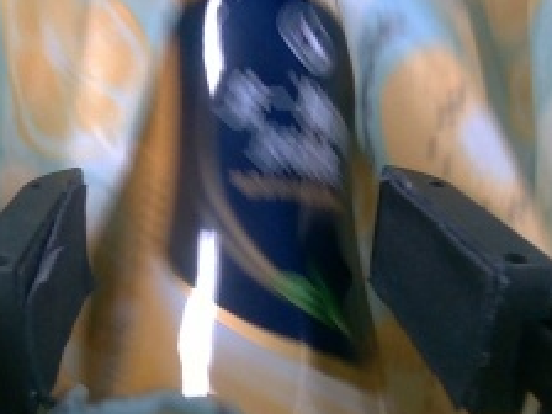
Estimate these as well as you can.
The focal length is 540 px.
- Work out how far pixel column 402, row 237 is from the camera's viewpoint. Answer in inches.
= 3.6
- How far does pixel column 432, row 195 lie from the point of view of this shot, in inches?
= 3.5
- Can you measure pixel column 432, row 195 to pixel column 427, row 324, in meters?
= 0.020
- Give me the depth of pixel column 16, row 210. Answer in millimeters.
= 77
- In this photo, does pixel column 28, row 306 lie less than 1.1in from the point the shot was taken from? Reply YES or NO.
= NO
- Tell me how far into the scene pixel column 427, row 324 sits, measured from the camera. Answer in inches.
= 3.5
